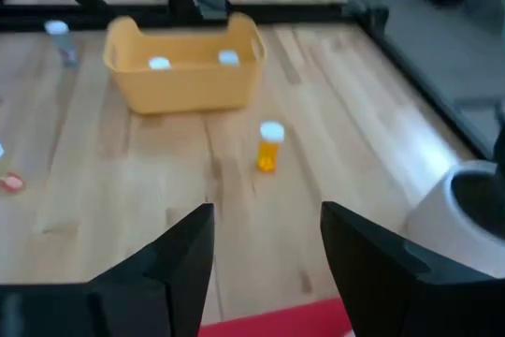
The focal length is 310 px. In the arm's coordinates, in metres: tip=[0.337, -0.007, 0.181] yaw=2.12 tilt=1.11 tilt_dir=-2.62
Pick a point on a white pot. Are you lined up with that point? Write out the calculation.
White pot: pixel (440, 228)
Spot straight below the gripper: (253, 323)
Error right in the picture ≈ 0.173 m
Error up in the picture ≈ 0.086 m
Picture right, in the arm's axes = (cos(yaw), sin(yaw)) = (cos(2.12), sin(2.12)) = (-0.522, 0.853)
Picture up, in the arm's axes = (-sin(yaw), cos(yaw)) = (-0.853, -0.522)
Move = error right * picture right + error up * picture up = 0.173 * (-0.522, 0.853) + 0.086 * (-0.853, -0.522) = (-0.164, 0.103) m
Goal = tip + move = (0.337, -0.007) + (-0.164, 0.103) = (0.173, 0.096) m
Length of the move = sqrt((-0.164)^2 + 0.103^2) = 0.194 m
Lined up (within 0.02 m)? 0.194 >= 0.02, so no
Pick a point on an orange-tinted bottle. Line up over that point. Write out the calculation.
Orange-tinted bottle: pixel (270, 127)
Spot straight below the gripper: (253, 323)
Error right in the picture ≈ 0.021 m
Error up in the picture ≈ 0.193 m
Picture right, in the arm's axes = (cos(yaw), sin(yaw)) = (cos(2.12), sin(2.12)) = (-0.522, 0.853)
Picture up, in the arm's axes = (-sin(yaw), cos(yaw)) = (-0.853, -0.522)
Move = error right * picture right + error up * picture up = 0.021 * (-0.522, 0.853) + 0.193 * (-0.853, -0.522) = (-0.176, -0.083) m
Goal = tip + move = (0.337, -0.007) + (-0.176, -0.083) = (0.161, -0.090) m
Length of the move = sqrt((-0.176)^2 + (-0.083)^2) = 0.195 m
Lined up before moving (within 0.02 m)? 0.195 >= 0.02, so no
